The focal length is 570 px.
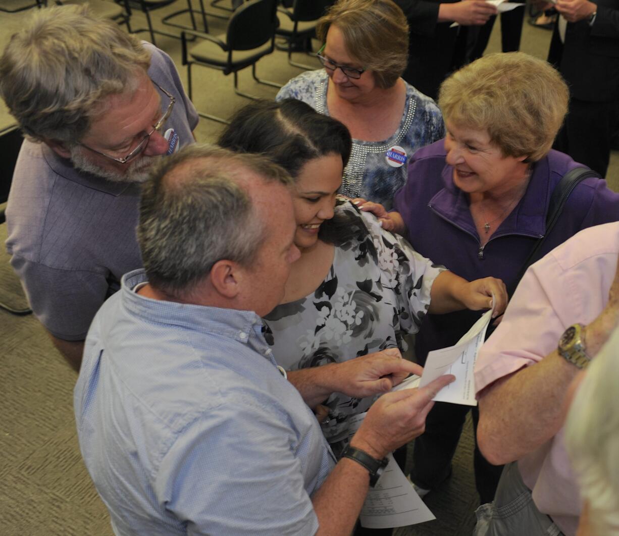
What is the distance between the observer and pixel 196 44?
20.0 feet

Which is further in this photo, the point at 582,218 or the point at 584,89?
the point at 584,89

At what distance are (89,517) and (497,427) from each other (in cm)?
191

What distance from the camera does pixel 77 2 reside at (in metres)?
5.44

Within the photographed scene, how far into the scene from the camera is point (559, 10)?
9.12 ft

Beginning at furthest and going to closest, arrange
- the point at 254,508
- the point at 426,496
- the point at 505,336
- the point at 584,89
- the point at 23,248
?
the point at 584,89
the point at 426,496
the point at 23,248
the point at 505,336
the point at 254,508

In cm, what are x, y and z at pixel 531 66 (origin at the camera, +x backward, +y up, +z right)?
(-164, 58, 65)

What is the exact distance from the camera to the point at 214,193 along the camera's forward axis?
1.05 meters

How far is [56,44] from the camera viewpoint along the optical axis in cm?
143

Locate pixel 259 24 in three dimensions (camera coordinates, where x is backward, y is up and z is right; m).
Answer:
(-4.49, 1.93, -0.40)

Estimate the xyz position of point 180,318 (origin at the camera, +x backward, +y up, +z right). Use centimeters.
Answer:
(-106, -9, -24)

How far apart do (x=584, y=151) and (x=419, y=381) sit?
2.51 m

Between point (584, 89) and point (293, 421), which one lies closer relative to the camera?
point (293, 421)

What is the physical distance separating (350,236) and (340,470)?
640 millimetres

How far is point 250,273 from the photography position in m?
1.10

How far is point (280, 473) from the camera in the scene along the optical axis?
1008 millimetres

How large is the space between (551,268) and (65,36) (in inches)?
50.9

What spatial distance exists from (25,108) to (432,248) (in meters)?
1.26

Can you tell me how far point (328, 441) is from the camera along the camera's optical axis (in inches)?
65.7

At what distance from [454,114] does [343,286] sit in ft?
2.12

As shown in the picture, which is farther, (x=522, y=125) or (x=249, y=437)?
(x=522, y=125)

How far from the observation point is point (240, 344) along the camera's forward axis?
110cm

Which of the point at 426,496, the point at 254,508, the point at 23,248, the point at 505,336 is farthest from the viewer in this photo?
the point at 426,496
